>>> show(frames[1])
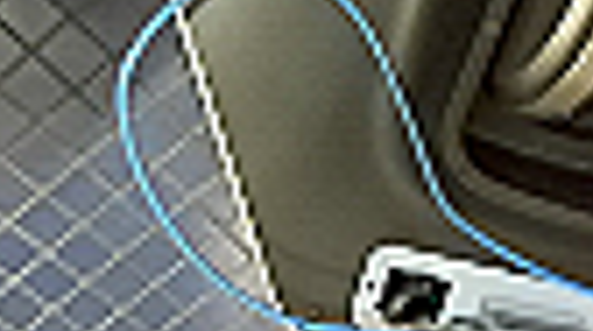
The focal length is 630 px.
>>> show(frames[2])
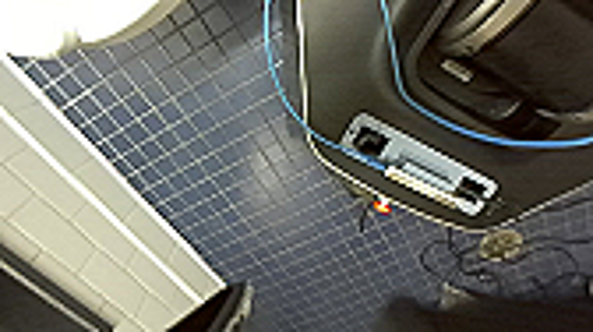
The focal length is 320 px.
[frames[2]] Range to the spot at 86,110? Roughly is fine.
around 714 millimetres
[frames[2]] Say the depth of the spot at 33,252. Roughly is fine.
around 551 millimetres
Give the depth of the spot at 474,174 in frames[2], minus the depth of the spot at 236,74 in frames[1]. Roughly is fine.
82 millimetres
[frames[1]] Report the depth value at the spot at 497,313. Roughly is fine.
around 359 millimetres
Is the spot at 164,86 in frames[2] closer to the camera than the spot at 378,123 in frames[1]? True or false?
false
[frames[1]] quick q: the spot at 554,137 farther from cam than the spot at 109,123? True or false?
false
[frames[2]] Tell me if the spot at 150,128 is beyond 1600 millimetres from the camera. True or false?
false
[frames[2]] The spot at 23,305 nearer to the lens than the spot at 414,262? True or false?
true
